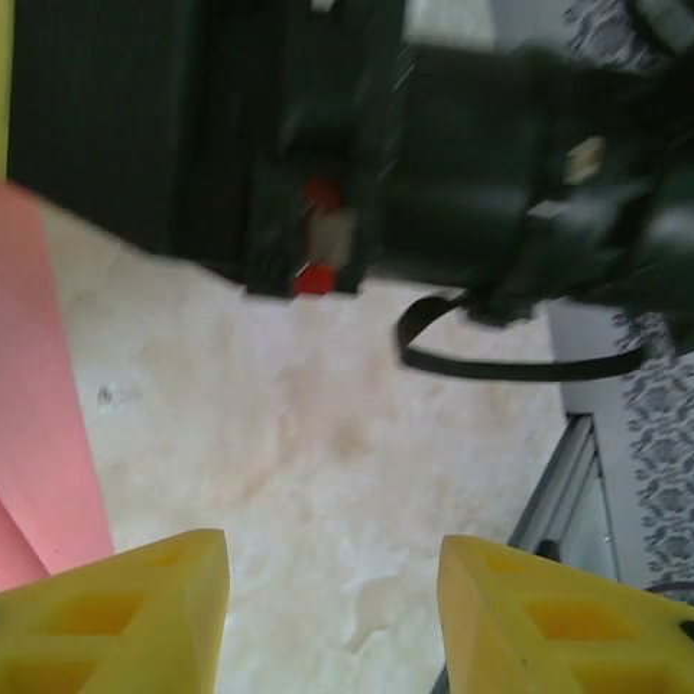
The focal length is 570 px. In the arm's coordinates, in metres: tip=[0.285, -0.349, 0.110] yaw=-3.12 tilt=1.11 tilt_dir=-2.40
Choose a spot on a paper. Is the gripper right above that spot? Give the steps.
Paper: at (0, 376)
Going straight down, the gripper lands at: (34, 520)
Offset right in the image: about -0.012 m
Offset up in the image: about 0.035 m
Image right, in the arm's axes = (cos(yaw), sin(yaw)) = (cos(-3.12), sin(-3.12)) = (-1.000, -0.022)
Image up, in the arm's axes = (-sin(yaw), cos(yaw)) = (0.022, -1.000)
Move = offset right * image right + offset up * image up = -0.012 * (-1.000, -0.022) + 0.035 * (0.022, -1.000) = (0.013, -0.035) m
Target = tip + move = (0.285, -0.349) + (0.013, -0.035) = (0.298, -0.384) m
Length of the move = sqrt(0.013^2 + (-0.035)^2) = 0.037 m
Lined up (within 0.02 m)? 0.037 >= 0.02, so no
